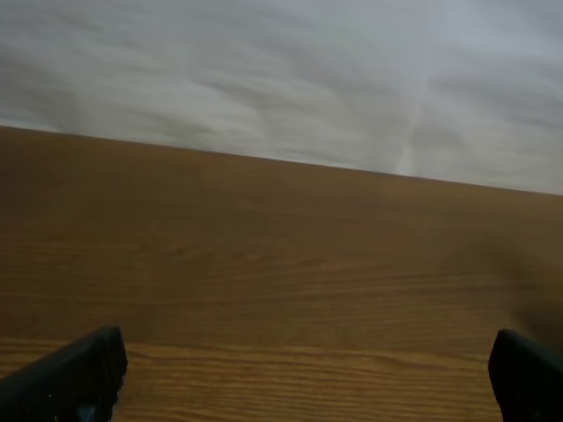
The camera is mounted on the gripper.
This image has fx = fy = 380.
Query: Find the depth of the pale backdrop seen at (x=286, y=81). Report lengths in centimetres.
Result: around 58.7 centimetres
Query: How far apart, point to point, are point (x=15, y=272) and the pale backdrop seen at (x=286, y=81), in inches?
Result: around 16.8 inches
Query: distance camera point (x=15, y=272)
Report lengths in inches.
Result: around 13.6 inches
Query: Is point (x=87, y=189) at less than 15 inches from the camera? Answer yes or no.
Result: no
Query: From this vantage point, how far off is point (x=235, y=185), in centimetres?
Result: around 54.3 centimetres
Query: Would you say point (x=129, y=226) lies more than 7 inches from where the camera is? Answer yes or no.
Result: yes
